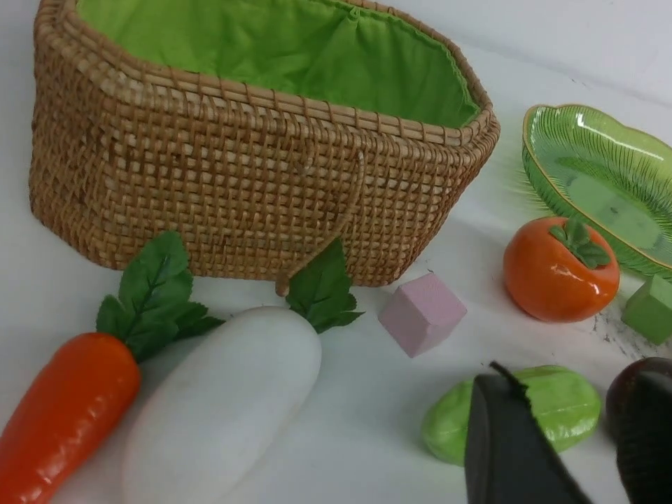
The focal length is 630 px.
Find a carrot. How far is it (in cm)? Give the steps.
Pixel: (78, 400)
Endpoints: (52, 357), (122, 417)
Size in pixels = √((122 - 52)² + (417 - 357)²) = 92 px
True size ≈ 4.0 cm
Distance from the camera = focal length × true size / size in pixels = 630 × 4.0 / 92 = 27.4 cm
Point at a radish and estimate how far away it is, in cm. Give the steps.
Pixel: (227, 400)
Endpoints: (170, 374), (265, 451)
Size in pixels = √((265 - 170)² + (451 - 374)²) = 122 px
True size ≈ 5.5 cm
Distance from the camera = focal length × true size / size in pixels = 630 × 5.5 / 122 = 28.4 cm
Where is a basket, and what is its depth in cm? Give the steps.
Pixel: (257, 169)
Endpoints: (33, 146), (493, 146)
Size in pixels = 493 - 33 = 460 px
True size ≈ 26.0 cm
Distance from the camera = focal length × true size / size in pixels = 630 × 26.0 / 460 = 35.6 cm
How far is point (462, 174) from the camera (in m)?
0.37
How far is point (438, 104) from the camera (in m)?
0.42
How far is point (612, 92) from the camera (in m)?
0.82
